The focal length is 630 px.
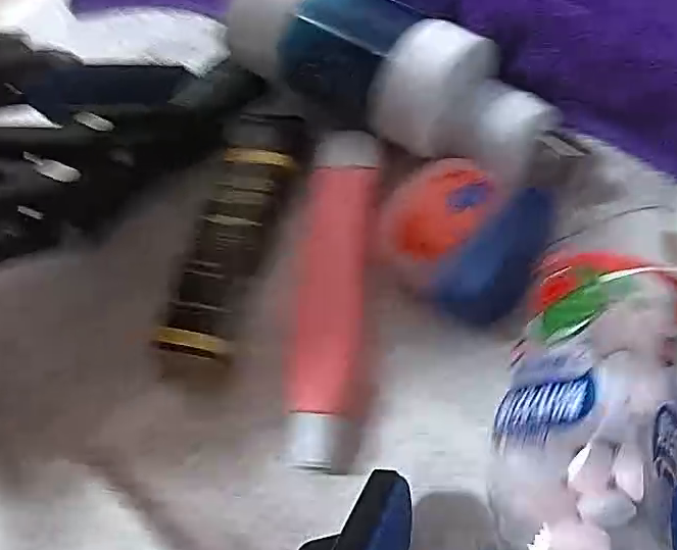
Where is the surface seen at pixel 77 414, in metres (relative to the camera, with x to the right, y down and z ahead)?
(-0.074, 0.035, 0.160)

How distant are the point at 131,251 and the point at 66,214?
0.043 meters

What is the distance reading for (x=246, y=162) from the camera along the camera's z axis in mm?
177

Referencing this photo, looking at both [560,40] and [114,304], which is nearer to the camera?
[560,40]

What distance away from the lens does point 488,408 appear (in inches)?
5.29

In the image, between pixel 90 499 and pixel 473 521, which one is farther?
pixel 90 499

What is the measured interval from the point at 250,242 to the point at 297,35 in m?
0.056

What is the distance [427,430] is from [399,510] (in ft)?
0.104

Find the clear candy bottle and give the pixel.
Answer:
[589, 450]

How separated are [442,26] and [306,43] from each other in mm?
36

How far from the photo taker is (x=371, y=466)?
0.135 metres

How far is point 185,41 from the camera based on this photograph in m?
0.234

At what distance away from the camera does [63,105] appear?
164 millimetres

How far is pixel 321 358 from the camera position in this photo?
140 mm

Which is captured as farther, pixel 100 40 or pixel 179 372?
pixel 100 40

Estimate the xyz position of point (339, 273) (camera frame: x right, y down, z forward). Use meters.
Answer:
(0.000, 0.000, 0.149)

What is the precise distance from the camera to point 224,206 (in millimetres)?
172

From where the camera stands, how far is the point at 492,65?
0.153 metres
